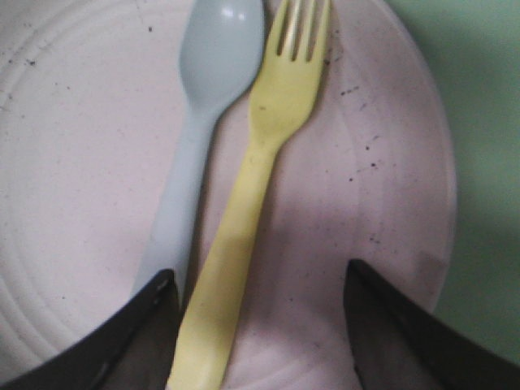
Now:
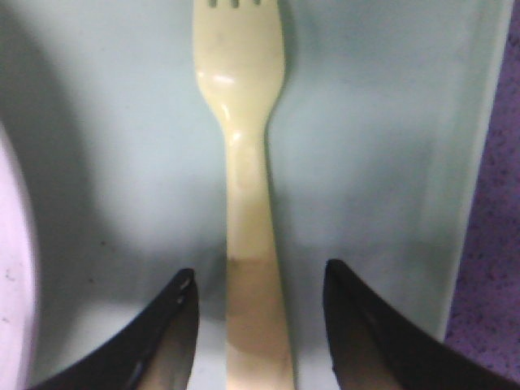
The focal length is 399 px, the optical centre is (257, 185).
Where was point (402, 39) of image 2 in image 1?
out of view
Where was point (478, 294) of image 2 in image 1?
out of view
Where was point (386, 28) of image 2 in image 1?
out of view
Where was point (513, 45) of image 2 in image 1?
out of view
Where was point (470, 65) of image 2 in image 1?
out of view
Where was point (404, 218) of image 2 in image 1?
out of view
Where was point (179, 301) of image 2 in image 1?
on the gripper
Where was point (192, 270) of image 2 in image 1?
on the gripper
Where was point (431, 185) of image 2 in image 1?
out of view
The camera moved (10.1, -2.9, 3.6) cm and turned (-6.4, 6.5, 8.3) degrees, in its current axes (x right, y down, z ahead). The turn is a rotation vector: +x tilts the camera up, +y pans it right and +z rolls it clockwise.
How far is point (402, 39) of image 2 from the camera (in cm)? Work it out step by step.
Same point in image 1: out of view, so can't triangulate
Depth by eye ~ 12.4 cm
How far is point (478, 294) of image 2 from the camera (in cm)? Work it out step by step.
Same point in image 1: out of view, so can't triangulate
Depth by eye ~ 13.6 cm
